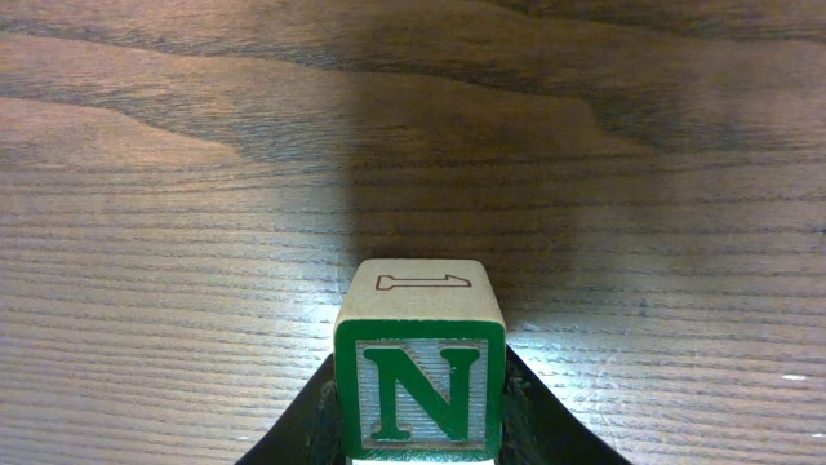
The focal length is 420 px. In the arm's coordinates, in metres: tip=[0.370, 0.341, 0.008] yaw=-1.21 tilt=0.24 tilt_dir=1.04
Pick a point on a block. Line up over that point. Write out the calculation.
Block: pixel (420, 323)
Spot straight below the gripper: (407, 384)
Error right in the picture ≈ 0.004 m
Error up in the picture ≈ 0.023 m
Picture right, in the arm's axes = (cos(yaw), sin(yaw)) = (cos(-1.21), sin(-1.21)) = (0.353, -0.936)
Picture up, in the arm's axes = (-sin(yaw), cos(yaw)) = (0.936, 0.353)
Move = error right · picture right + error up · picture up = 0.004 · (0.353, -0.936) + 0.023 · (0.936, 0.353) = (0.023, 0.004) m
Goal = tip + move = (0.370, 0.341) + (0.023, 0.004) = (0.393, 0.345) m
Length of the move = √(0.023² + 0.004²) = 0.023 m
Lined up before moving (within 0.02 m)? 0.023 ≥ 0.02, so no
